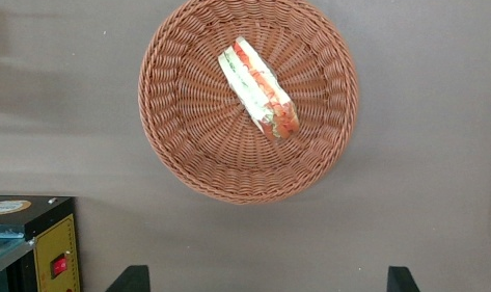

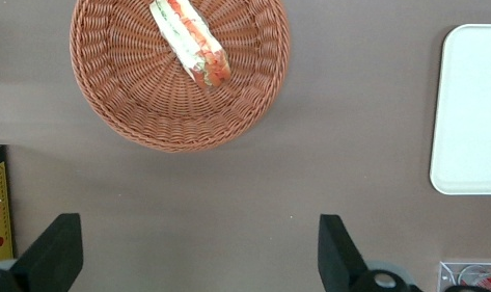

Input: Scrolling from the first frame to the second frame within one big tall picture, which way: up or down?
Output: down
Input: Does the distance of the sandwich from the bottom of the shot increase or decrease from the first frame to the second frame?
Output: increase
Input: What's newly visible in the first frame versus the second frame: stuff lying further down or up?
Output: up
